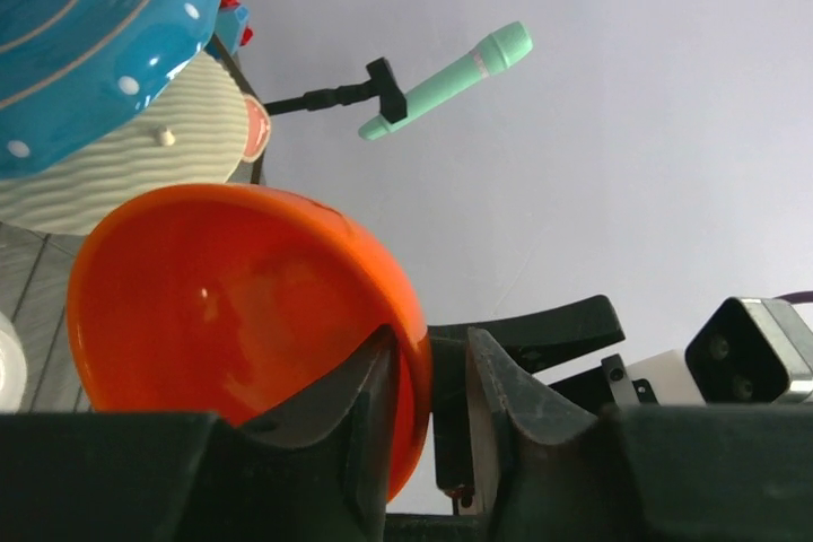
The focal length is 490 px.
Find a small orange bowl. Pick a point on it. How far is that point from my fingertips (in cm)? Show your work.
Where the fingertips would meet: at (427, 332), depth ≈ 14.9 cm
Small orange bowl: at (236, 285), depth ≈ 17.2 cm
Ahead = object depth - fingertip depth = 17.2 - 14.9 = 2.3 cm
Right of the fingertips ≈ -6.8 cm
Down from the fingertips ≈ -1.4 cm
Total distance = sqrt(ahead^2 + right^2 + down^2) = sqrt(2.3^2 + (-6.8)^2 + (-1.4)^2) = 7.3 cm
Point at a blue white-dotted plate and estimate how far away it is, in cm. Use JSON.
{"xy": [70, 62], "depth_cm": 20.9}
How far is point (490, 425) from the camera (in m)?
0.08
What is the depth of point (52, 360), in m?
0.35
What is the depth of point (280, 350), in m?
0.18
